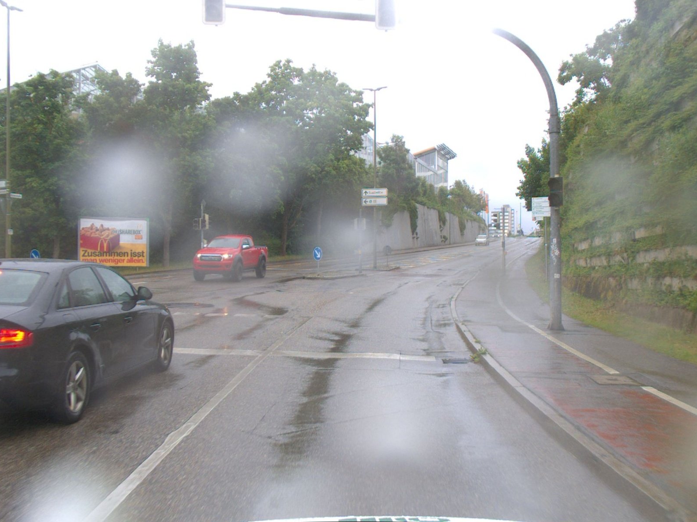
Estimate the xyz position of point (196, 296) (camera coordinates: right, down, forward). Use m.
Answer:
(-5.04, 1.10, 23.36)

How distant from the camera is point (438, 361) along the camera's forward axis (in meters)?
10.6

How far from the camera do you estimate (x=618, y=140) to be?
70.4 ft

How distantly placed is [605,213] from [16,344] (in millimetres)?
17587

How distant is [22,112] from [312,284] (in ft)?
61.1

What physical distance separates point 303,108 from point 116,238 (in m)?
17.1

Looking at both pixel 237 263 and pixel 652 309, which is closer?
pixel 652 309

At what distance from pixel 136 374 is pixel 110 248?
3328 centimetres

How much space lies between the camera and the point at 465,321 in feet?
53.9

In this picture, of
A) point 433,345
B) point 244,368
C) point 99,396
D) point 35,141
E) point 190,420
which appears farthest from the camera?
point 35,141

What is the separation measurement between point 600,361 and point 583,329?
4.20 meters

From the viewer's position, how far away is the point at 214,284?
2953cm

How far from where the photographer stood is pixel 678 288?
1365 centimetres

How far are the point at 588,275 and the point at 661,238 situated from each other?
6.51 metres

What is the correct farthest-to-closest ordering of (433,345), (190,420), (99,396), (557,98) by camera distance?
1. (557,98)
2. (433,345)
3. (99,396)
4. (190,420)

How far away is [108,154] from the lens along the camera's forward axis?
4256 cm

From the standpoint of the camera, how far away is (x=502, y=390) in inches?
324

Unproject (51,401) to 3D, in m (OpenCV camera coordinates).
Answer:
(-2.27, 1.03, 5.40)

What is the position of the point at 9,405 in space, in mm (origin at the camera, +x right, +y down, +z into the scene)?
(-2504, 1015, 5230)

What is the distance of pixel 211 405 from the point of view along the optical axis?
715 cm

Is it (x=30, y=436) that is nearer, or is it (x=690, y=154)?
(x=30, y=436)

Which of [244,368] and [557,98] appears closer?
[244,368]

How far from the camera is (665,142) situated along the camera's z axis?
16.9m
